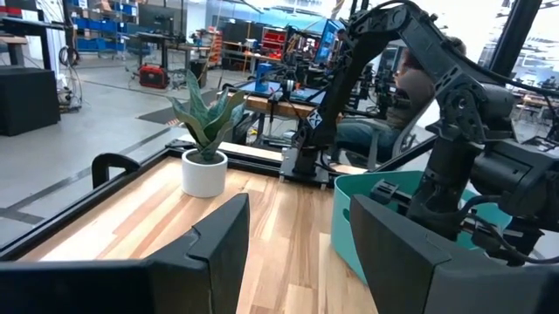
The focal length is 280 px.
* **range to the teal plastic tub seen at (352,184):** 20 in
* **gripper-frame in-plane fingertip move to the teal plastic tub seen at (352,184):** 5 in to the right, 7 in down
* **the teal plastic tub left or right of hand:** right
